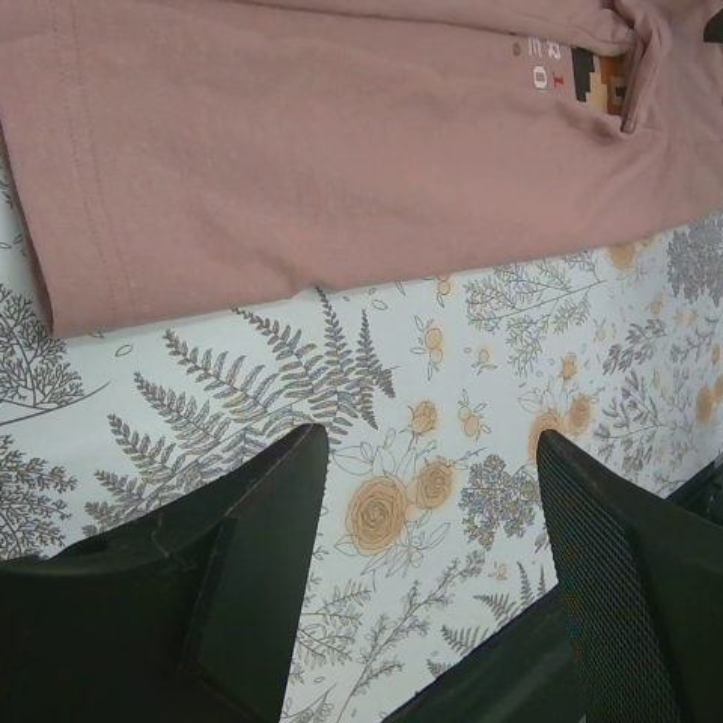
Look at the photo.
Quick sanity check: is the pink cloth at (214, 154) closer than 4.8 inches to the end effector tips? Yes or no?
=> no
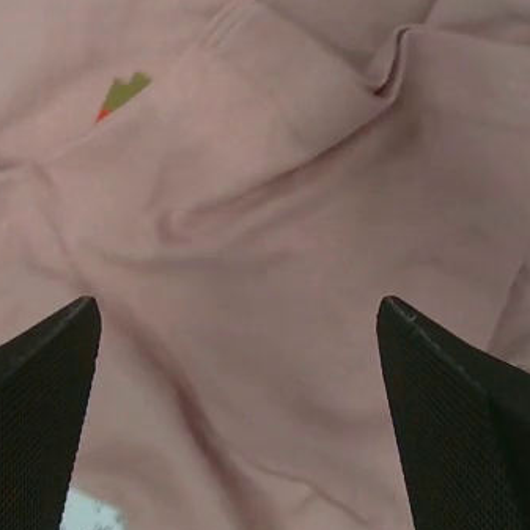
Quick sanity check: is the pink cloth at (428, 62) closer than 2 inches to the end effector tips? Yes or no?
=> no
